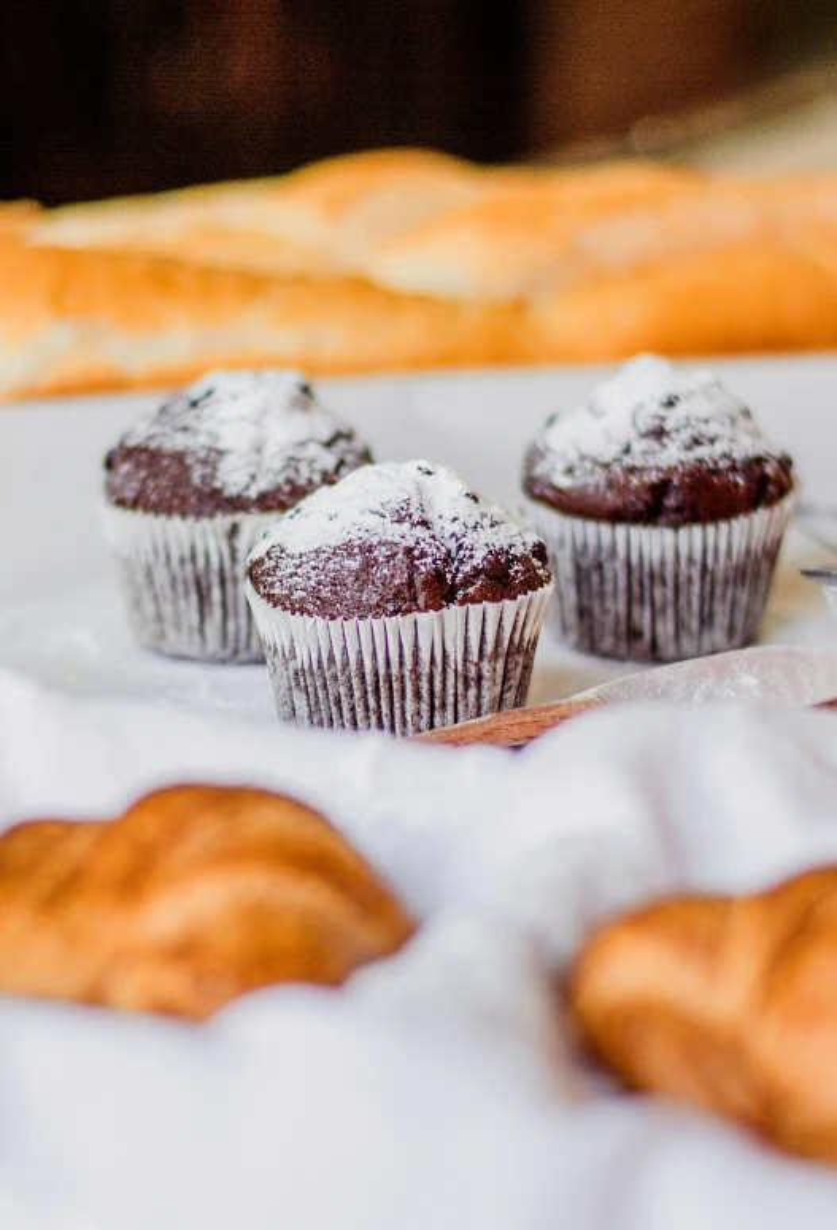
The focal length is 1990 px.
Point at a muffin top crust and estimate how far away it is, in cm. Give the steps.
Location: (394, 548)
Edge pixels: (248, 561), (540, 541)
Size in the image = sqrt((540 - 248)**2 + (561 - 541)**2) = 293 px
Actual size ~ 6.5 cm
Distance from the camera = focal length * actual size / size in the image = 1990 * 6.5 / 293 = 44.1 cm
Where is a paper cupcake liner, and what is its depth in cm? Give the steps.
Location: (402, 664)
Edge pixels: (272, 673), (532, 654)
Size in the image = sqrt((532 - 272)**2 + (673 - 654)**2) = 261 px
Actual size ~ 5.9 cm
Distance from the camera = focal length * actual size / size in the image = 1990 * 5.9 / 261 = 45.0 cm
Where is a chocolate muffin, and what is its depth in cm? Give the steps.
Location: (659, 515)
Edge pixels: (650, 356), (666, 657)
Size in the image = sqrt((666 - 650)**2 + (657 - 356)**2) = 301 px
Actual size ~ 7.7 cm
Distance from the camera = focal length * actual size / size in the image = 1990 * 7.7 / 301 = 50.9 cm
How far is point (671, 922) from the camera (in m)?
0.286
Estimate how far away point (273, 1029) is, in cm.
26.6
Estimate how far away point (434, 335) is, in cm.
63.2
